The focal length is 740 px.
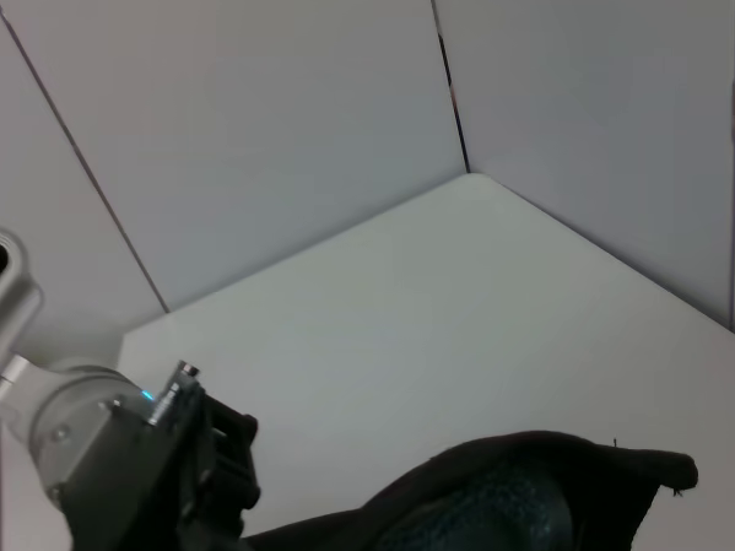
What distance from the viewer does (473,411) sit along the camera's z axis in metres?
0.605

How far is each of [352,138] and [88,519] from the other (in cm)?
62.3

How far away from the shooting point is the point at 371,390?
65.7 centimetres

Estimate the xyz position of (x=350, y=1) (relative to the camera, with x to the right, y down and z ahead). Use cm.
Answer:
(-1.8, -28.3, 77.3)

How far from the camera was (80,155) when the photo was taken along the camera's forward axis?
738 millimetres

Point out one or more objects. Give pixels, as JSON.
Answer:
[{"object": "bag", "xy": [508, 507]}]

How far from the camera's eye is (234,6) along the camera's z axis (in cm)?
72.9

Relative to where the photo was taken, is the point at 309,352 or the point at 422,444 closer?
the point at 422,444

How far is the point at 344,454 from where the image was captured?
23.87 inches

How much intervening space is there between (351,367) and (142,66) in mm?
350

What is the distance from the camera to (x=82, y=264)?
0.791 meters

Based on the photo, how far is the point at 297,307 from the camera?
2.582 feet

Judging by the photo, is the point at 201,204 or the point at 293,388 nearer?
the point at 293,388

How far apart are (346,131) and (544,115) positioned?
228mm

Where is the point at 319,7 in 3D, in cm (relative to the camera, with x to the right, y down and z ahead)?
(-4.9, -27.3, 76.2)

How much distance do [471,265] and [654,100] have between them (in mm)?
257

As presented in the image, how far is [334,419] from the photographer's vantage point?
641 mm

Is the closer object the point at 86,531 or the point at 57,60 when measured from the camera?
the point at 86,531
